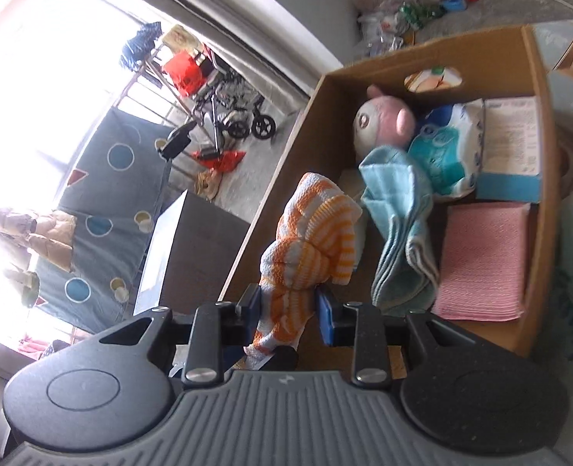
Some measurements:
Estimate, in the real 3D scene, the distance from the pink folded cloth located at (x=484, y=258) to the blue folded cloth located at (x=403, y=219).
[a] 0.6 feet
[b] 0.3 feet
b
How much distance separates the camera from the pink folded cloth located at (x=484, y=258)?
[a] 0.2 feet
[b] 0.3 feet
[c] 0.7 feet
c
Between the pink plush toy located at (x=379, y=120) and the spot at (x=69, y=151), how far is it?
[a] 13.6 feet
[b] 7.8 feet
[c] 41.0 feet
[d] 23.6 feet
b
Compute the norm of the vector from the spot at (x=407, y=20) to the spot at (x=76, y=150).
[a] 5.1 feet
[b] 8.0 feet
b
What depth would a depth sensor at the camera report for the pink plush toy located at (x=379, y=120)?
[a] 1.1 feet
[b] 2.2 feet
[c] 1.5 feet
a
